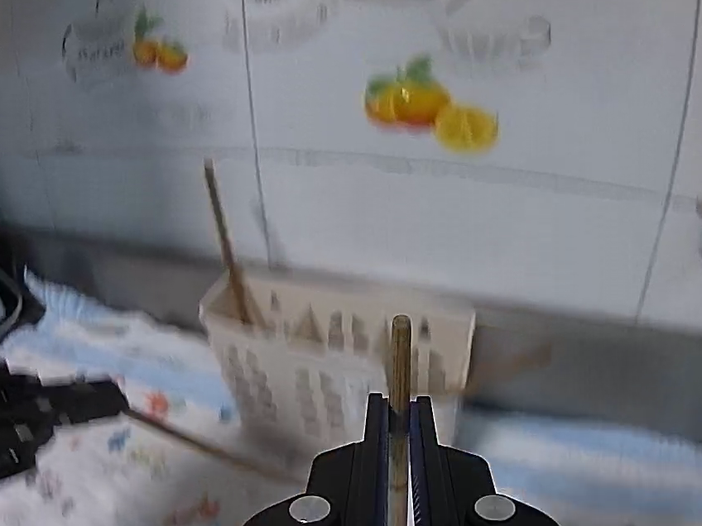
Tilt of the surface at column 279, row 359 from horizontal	87 deg
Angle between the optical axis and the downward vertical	58 deg
